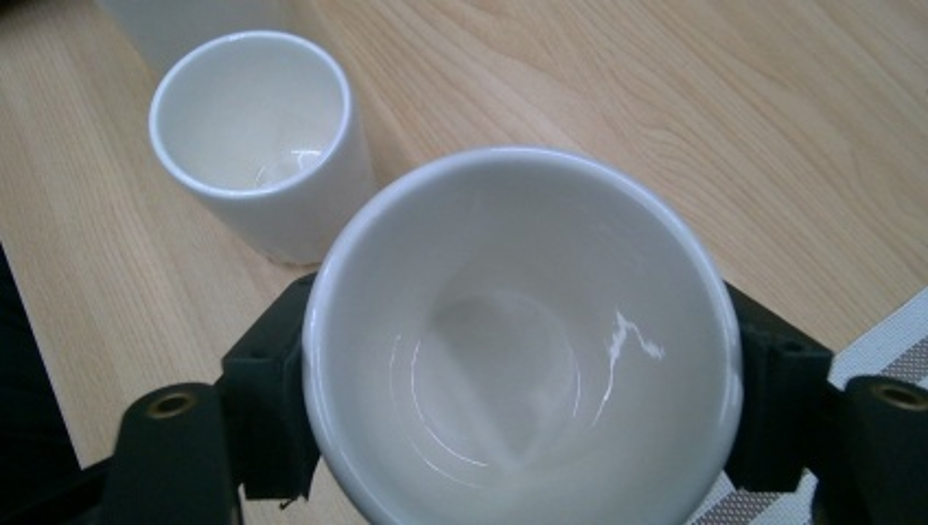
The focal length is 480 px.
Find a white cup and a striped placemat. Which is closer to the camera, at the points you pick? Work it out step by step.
White cup: at (524, 346), depth ≈ 9.6 cm
Striped placemat: at (887, 353), depth ≈ 19.7 cm
Compare the depths: 9.6 < 19.7
Closer: white cup
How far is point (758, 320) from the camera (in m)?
0.073
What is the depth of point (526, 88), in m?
0.235
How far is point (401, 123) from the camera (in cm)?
22.5
